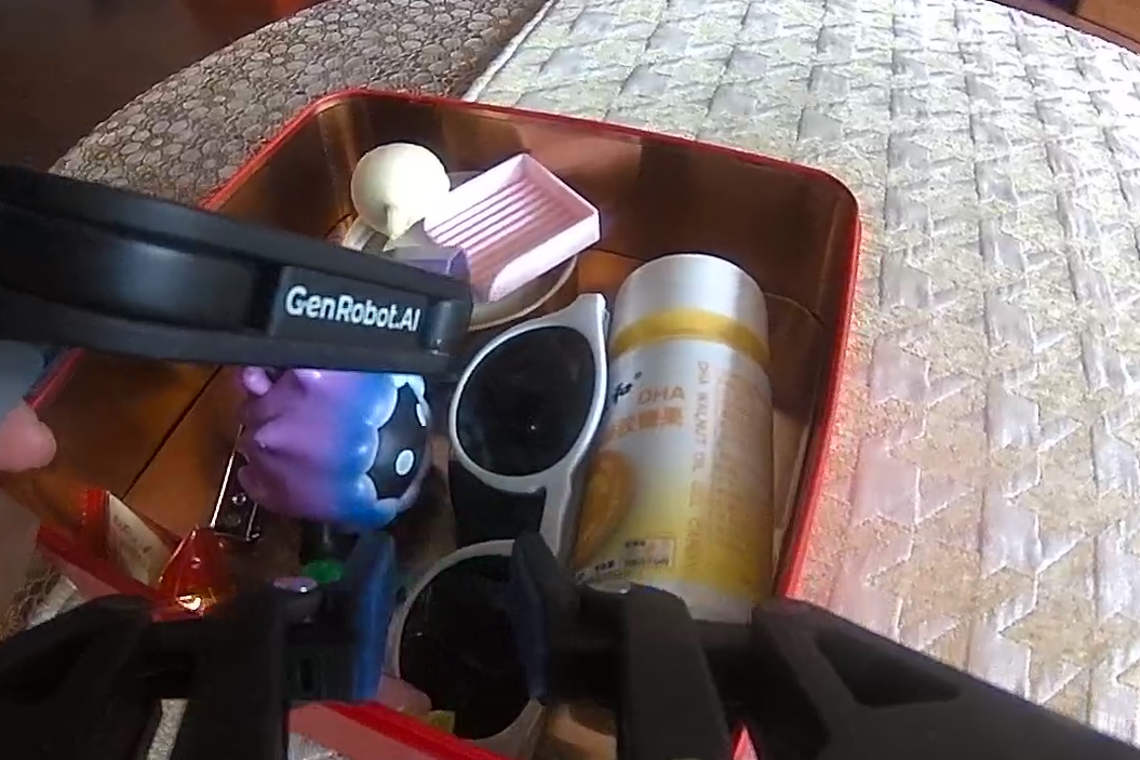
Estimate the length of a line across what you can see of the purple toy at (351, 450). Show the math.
Physical size ≈ 4.6 cm
Edges: (240, 445), (426, 454)
Size in the image = sqrt((426 - 240)^2 + (454 - 445)^2) = 186 px
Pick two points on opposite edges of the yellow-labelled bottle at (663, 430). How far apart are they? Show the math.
Physical size ≈ 4.0 cm
Edges: (603, 420), (771, 448)
Size in the image = sqrt((771 - 603)^2 + (448 - 420)^2) = 170 px
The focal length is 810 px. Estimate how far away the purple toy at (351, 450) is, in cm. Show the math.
Distance = focal length * physical size / size in the image = 810 * 4.6 / 186 = 20.0 cm
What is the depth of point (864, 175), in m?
0.306
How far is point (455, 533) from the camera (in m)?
0.207
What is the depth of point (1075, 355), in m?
0.230
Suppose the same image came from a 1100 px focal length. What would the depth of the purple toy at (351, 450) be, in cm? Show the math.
Distance = focal length * physical size / size in the image = 1100 * 4.6 / 186 = 27.2 cm
